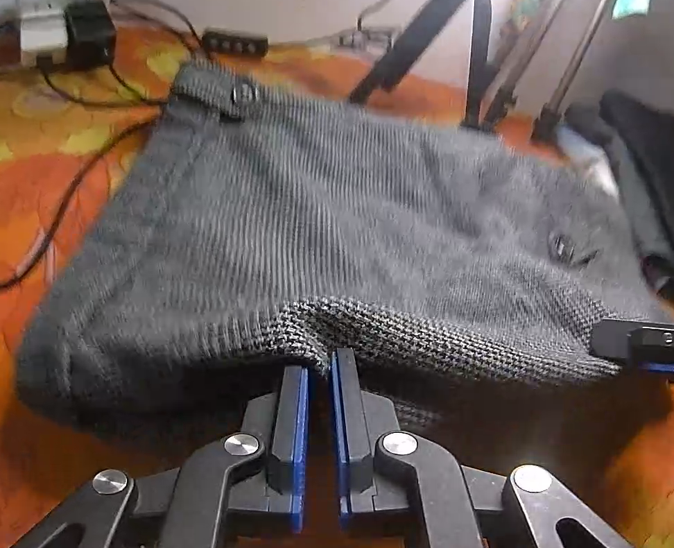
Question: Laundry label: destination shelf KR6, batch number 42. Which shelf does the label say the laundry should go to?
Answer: The label says it should go to shelf KR6.

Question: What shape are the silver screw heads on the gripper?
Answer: Round, like flat discs

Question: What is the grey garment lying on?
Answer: An orange patterned surface

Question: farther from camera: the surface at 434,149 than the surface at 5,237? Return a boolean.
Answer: true

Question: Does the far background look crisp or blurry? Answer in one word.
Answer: Blurry

